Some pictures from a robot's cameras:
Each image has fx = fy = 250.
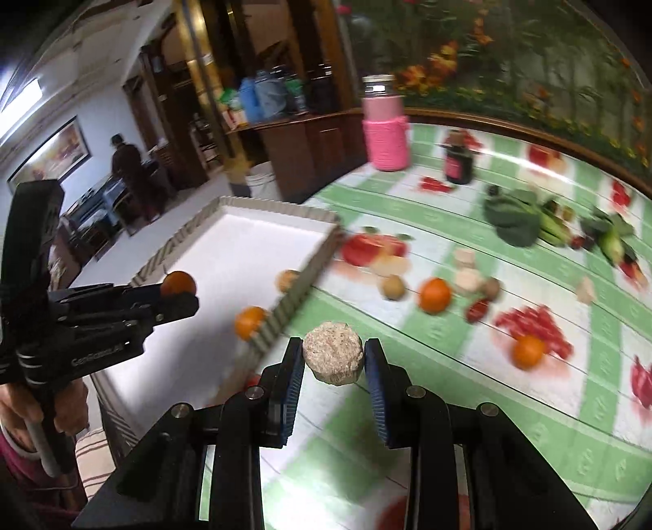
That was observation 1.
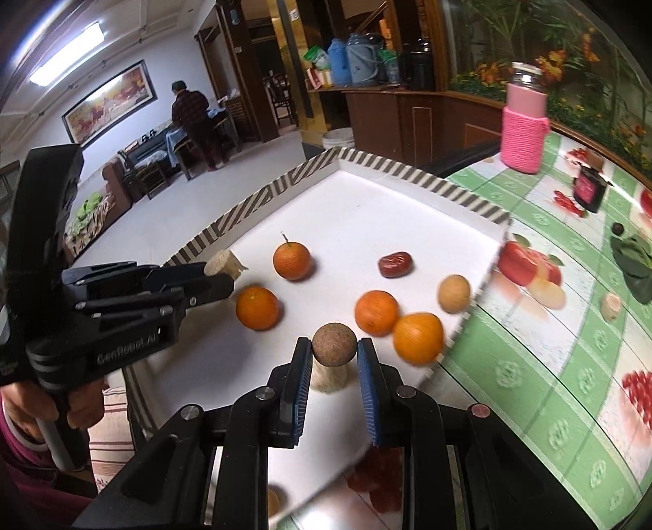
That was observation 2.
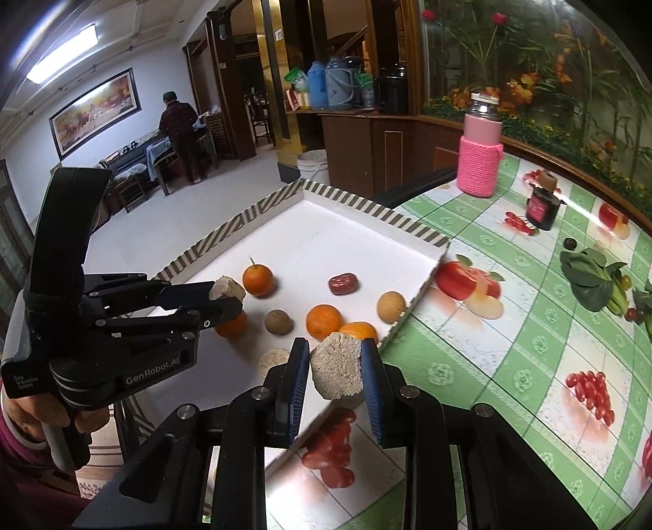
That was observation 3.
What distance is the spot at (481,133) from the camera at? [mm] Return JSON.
{"estimate_mm": 301}
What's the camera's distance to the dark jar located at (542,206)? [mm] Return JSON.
{"estimate_mm": 284}
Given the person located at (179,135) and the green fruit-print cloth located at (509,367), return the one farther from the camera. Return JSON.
{"estimate": "person"}
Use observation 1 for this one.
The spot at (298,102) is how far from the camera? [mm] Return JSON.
{"estimate_mm": 1276}
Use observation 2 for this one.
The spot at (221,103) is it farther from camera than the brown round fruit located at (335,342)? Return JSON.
{"estimate": true}
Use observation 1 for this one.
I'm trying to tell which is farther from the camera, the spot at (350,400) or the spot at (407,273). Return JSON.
{"estimate": "spot at (407,273)"}
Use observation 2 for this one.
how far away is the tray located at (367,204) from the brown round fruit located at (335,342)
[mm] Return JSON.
{"estimate_mm": 186}
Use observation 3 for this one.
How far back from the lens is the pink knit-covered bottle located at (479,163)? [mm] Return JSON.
{"estimate_mm": 334}
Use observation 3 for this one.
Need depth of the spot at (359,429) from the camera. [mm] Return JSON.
{"estimate_mm": 160}
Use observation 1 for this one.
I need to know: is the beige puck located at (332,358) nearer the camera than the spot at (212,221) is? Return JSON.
{"estimate": true}
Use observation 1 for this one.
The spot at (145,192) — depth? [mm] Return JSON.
{"estimate_mm": 2400}
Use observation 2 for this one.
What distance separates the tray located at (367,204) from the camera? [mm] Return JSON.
{"estimate_mm": 260}
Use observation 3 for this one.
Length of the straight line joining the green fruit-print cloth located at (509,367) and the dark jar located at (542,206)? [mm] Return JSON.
{"estimate_mm": 288}
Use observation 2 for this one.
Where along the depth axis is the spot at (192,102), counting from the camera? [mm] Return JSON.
{"estimate_mm": 1983}
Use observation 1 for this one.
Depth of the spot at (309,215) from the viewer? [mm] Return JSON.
{"estimate_mm": 309}
